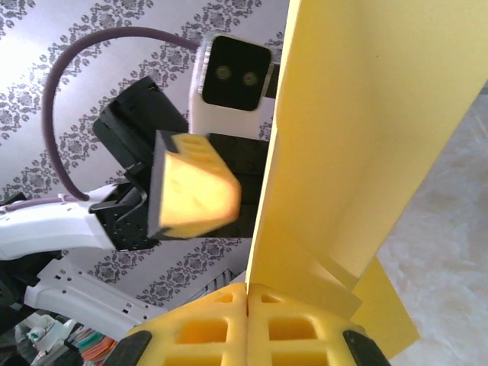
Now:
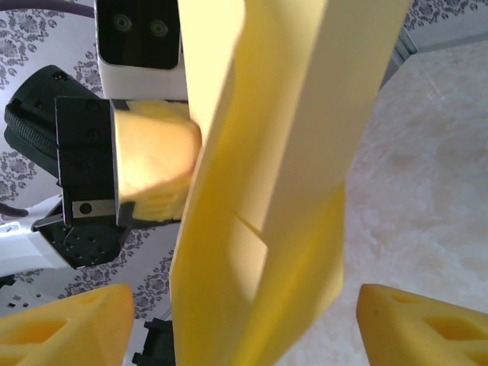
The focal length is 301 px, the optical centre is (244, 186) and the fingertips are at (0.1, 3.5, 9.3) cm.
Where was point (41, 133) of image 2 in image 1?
[130, 133]
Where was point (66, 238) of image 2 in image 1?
[117, 222]
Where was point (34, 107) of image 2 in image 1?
[128, 110]
